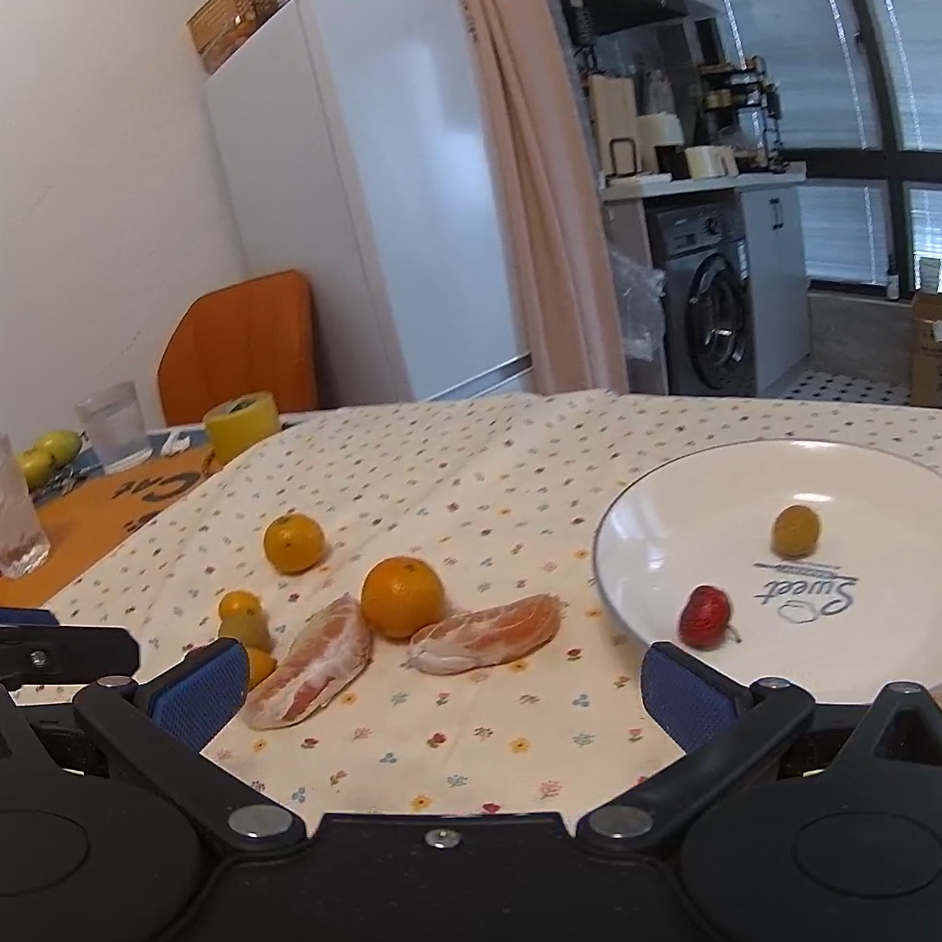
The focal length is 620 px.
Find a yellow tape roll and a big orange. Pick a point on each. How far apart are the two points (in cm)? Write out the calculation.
Yellow tape roll: at (244, 420), depth ≈ 61.2 cm
Big orange: at (404, 599), depth ≈ 29.5 cm
Offset in the image plane ≈ 22.8 cm
Depth offset = 61.2 - 29.5 = 31.7 cm
Distance = √(offset in the image plane² + depth offset²) = √(22.8² + 31.7²) = 39.0 cm
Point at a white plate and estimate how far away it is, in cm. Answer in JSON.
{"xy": [906, 587], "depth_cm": 23.1}
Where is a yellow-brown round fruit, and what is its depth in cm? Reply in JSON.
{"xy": [796, 531], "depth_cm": 27.3}
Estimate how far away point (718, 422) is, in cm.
45.4
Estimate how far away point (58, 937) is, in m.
0.03
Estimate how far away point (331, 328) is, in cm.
120.3
